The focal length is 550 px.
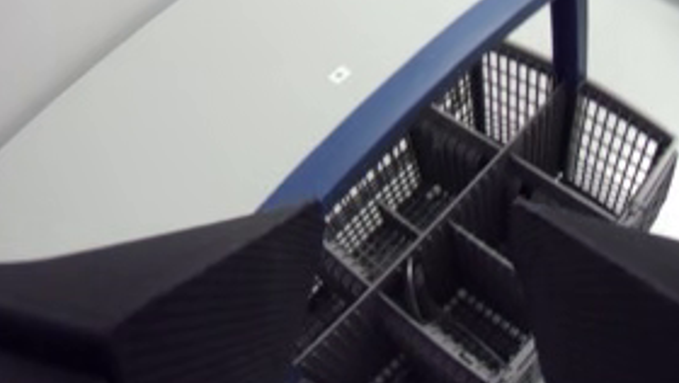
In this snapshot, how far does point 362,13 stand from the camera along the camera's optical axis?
1.723 feet

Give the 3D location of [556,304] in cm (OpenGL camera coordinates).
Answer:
(3.3, -1.9, -8.1)

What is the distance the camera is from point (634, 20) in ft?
1.423

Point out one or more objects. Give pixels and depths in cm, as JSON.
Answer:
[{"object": "cutlery basket", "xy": [389, 204], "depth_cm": 36.1}]

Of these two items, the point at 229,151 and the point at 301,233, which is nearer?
the point at 301,233

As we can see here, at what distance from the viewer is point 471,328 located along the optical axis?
1.114ft

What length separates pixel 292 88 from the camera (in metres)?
0.498

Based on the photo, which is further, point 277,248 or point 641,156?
point 641,156

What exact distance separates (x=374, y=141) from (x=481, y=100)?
0.200 metres

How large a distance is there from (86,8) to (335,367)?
1.646 feet

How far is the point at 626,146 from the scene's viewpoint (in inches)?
11.45

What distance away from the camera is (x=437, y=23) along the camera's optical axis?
0.493m

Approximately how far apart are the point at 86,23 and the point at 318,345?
0.504 m

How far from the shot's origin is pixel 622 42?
1.398 ft

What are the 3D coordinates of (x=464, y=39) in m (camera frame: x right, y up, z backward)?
(0.044, 0.054, -0.187)

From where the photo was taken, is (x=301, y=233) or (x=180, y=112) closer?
(x=301, y=233)

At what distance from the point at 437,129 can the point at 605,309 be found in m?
0.261

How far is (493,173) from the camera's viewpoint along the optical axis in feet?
0.898
